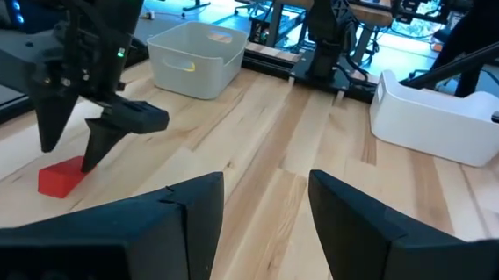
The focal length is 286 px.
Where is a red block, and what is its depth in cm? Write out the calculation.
Location: (61, 178)
Opposite edges: (57, 163), (68, 194)
Size in the image = √((68 − 57)² + (194 − 163)²) = 33 px
Real size ≈ 3.7 cm
Distance from the camera = focal length × real size ÷ size in the image = 286 × 3.7 ÷ 33 = 32.1 cm
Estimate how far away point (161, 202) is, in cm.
6.7
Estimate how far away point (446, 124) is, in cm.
42.5
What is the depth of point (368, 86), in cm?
60.9
